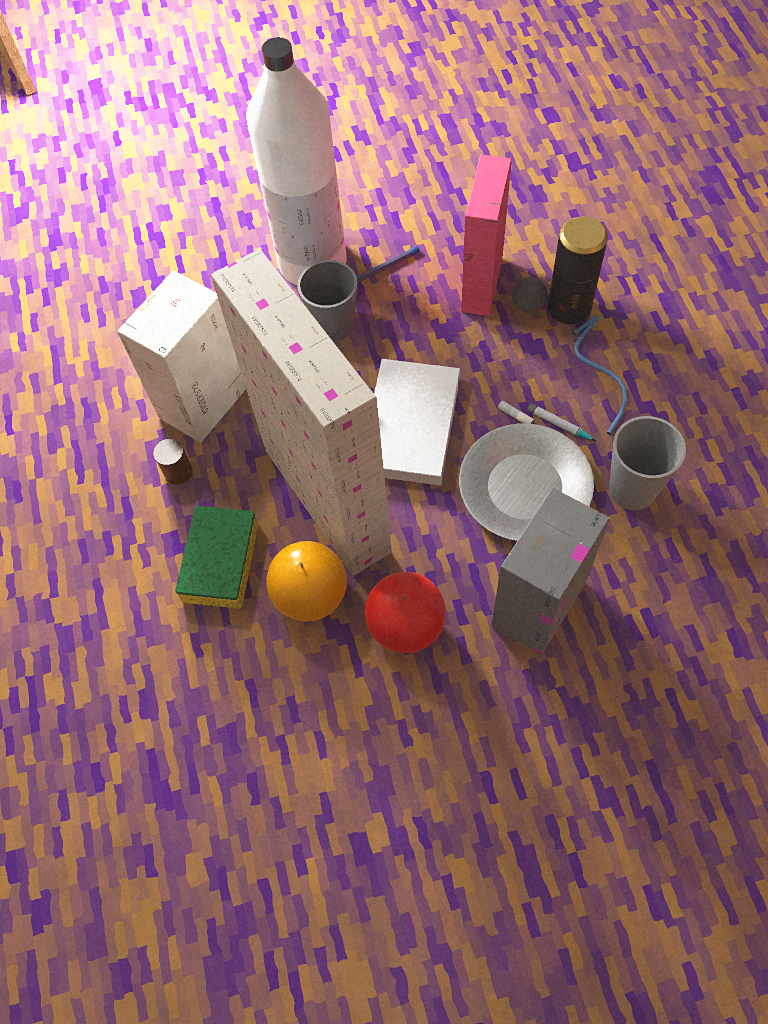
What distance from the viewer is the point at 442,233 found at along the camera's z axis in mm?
1243

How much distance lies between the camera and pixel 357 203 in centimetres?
127.3

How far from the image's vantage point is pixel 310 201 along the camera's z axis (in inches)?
42.76

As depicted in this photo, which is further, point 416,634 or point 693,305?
point 693,305

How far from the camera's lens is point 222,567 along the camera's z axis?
1.02 metres

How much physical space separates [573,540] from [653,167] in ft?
2.14

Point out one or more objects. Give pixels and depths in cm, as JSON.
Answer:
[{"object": "box", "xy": [547, 569], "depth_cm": 86.2}, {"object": "cylinder", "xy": [173, 461], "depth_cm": 105.8}]

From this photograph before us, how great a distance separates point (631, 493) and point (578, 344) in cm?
22.7

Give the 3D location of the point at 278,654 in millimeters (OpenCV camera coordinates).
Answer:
(-110, 148, 1004)

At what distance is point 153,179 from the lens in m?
1.31

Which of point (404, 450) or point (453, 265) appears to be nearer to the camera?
point (404, 450)

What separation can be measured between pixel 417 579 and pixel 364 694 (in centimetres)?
13.1

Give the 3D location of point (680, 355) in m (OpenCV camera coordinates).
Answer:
(0.351, -0.185, 1.144)

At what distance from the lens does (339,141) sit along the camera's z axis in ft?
4.34

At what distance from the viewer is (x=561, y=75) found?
1360 mm

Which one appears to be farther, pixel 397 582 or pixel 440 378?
pixel 440 378

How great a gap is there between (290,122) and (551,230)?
15.57 inches

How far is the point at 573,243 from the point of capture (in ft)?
3.46
